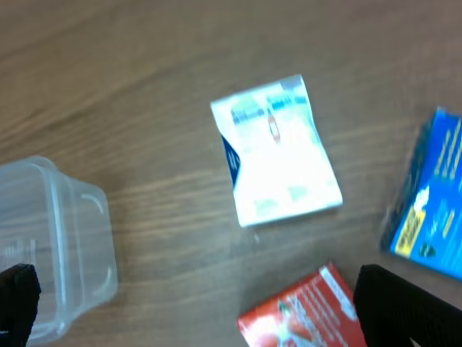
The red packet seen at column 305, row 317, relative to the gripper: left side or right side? Right, I think.
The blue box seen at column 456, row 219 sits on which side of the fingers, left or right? Going by the photo, right.
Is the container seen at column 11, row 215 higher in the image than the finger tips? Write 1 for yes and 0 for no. 1.
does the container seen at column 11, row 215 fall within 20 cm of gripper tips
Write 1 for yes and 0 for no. 0
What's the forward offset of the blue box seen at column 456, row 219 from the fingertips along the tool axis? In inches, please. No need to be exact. Roughly 5 in ahead of the tips.
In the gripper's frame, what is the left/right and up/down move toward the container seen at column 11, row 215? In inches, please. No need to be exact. It's 8 in left and 5 in down in the gripper's frame.
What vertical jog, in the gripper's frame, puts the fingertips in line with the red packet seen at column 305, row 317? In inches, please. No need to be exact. You'd move 5 in down.
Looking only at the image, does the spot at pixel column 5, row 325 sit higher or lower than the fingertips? In the image, the spot at pixel column 5, row 325 appears lower than the fingertips.
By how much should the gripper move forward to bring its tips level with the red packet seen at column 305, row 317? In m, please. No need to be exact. Around 0.10 m to go.
